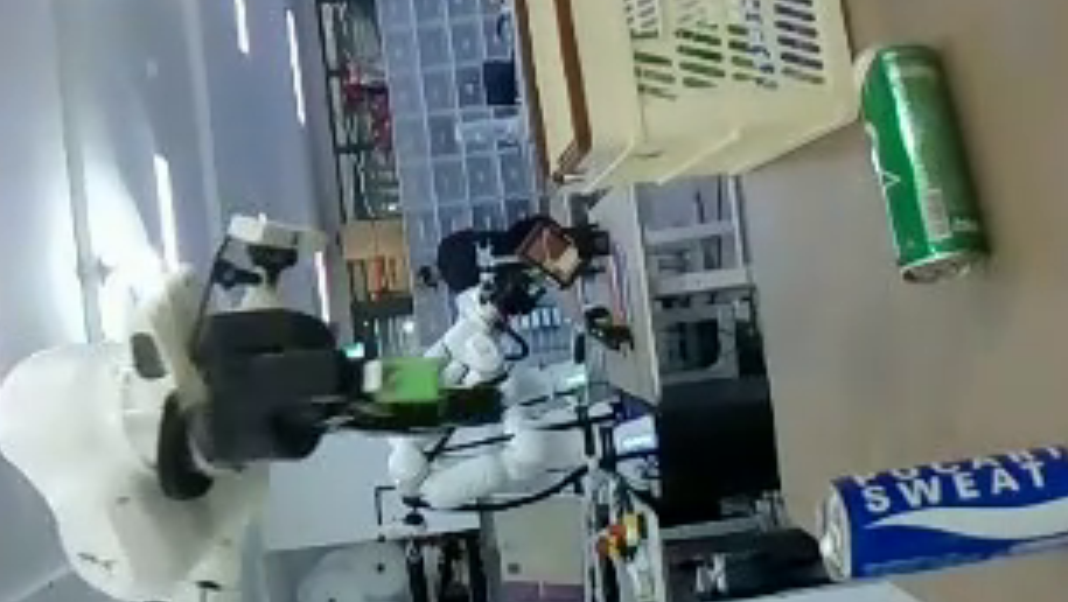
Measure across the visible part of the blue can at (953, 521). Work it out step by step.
True size ≈ 4.6 cm
Opposite edges: (945, 465), (960, 562)
Apparent size = √((960 - 945)² + (562 - 465)²) = 98 px
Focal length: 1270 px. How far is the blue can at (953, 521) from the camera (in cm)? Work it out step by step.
Depth = focal length × true size / apparent size = 1270 × 4.6 / 98 = 59.6 cm
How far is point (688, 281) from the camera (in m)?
3.604
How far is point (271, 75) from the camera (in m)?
5.735
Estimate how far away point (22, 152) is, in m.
3.943
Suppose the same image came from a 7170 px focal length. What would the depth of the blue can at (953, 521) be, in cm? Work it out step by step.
Depth = focal length × true size / apparent size = 7170 × 4.6 / 98 = 336.6 cm
